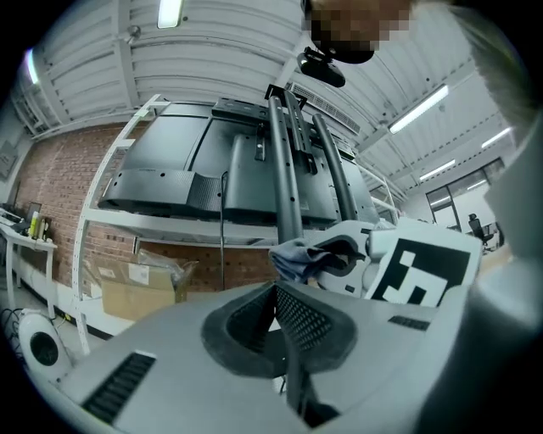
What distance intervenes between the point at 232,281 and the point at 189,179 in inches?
37.75

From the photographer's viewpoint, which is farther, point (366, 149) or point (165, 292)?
point (366, 149)

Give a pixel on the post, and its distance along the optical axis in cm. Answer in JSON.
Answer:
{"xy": [284, 169], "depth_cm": 26.1}

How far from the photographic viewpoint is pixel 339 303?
6.2 centimetres

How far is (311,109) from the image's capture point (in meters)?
1.28

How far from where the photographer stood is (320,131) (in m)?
0.43

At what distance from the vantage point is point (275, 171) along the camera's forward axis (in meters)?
0.27

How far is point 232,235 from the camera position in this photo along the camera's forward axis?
1.676 ft

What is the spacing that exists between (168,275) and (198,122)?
0.56 meters

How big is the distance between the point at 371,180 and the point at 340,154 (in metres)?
1.54

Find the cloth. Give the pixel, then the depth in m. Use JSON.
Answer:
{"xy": [297, 253], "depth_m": 0.146}

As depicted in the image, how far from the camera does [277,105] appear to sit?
370 millimetres

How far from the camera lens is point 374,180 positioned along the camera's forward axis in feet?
5.00

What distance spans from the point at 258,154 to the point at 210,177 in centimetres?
15.8

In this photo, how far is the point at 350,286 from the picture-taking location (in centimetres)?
11.8

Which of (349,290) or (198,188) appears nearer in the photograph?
(349,290)

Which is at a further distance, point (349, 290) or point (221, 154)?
point (221, 154)

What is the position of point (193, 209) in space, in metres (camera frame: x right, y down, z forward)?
(-0.181, -0.020, 0.267)

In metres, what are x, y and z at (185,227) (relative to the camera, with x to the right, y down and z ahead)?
(-0.333, 0.035, 0.438)
